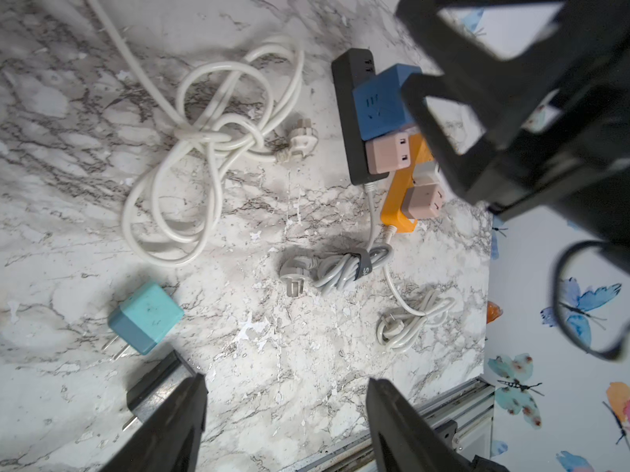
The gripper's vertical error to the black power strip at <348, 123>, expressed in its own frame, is 2.3 inches up.
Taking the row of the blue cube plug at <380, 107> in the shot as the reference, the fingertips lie below it.
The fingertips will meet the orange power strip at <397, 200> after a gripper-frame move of 6.8 inches to the right, 1.8 inches down and 12.9 inches forward.
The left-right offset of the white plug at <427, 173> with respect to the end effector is 8.3 inches to the right.
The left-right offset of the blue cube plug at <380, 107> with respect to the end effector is 4.4 inches to the right.
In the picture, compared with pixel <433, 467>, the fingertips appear higher.
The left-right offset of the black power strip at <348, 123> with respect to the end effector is 3.4 inches to the right.
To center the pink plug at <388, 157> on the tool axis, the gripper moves 5.0 inches to the right and 1.0 inches up.
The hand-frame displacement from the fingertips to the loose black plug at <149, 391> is 4.6 inches to the left, 4.8 inches down and 3.4 inches forward.
